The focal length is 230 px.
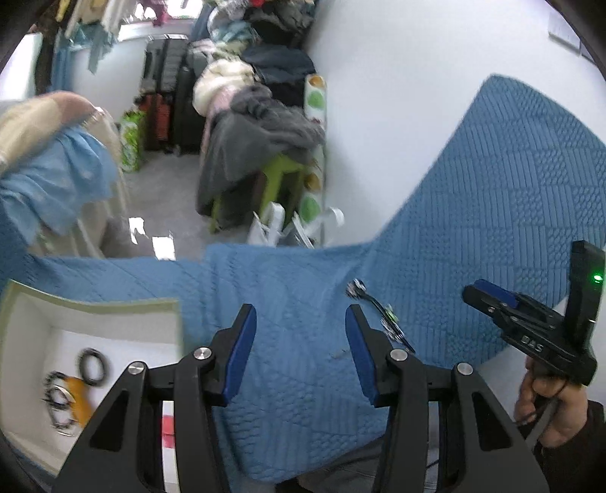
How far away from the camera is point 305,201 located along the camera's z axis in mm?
885

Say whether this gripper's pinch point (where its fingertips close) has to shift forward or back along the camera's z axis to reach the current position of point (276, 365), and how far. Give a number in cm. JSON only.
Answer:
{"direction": "forward", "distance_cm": 13.9}

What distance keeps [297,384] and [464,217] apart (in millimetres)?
373

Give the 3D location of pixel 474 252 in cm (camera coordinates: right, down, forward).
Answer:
(29.2, 0.4, 31.1)

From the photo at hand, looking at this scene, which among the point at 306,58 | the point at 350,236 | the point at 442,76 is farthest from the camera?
the point at 306,58

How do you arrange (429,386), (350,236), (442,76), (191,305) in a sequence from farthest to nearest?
(350,236) > (442,76) > (191,305) > (429,386)

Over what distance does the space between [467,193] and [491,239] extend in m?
0.09

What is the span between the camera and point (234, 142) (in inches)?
25.79

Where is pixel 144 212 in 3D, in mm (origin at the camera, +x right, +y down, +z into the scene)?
(-747, -183, 928)

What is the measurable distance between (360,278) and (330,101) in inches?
31.89

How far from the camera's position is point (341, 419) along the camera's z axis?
23.8 cm

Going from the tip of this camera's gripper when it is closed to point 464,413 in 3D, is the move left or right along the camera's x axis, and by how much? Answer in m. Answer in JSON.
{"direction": "right", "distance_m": 0.049}

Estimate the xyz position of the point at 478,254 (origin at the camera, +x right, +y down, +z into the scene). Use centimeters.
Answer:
(29.7, 0.6, 30.2)

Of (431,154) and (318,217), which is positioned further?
(318,217)

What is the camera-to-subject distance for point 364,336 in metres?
0.09

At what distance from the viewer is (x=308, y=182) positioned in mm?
874

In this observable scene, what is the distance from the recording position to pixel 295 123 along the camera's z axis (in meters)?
0.64

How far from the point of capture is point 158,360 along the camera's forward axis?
0.22 metres

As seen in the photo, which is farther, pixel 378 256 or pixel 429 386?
pixel 378 256

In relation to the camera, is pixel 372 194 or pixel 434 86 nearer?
pixel 434 86

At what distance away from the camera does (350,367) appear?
300 millimetres

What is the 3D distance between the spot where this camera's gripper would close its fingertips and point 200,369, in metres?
0.07

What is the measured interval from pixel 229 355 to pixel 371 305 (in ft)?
1.20

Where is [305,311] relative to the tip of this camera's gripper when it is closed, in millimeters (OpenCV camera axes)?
(10, 58, 218)

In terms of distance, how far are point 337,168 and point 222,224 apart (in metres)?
0.52

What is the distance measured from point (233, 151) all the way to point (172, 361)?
2.026ft

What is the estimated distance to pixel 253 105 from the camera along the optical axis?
0.62m
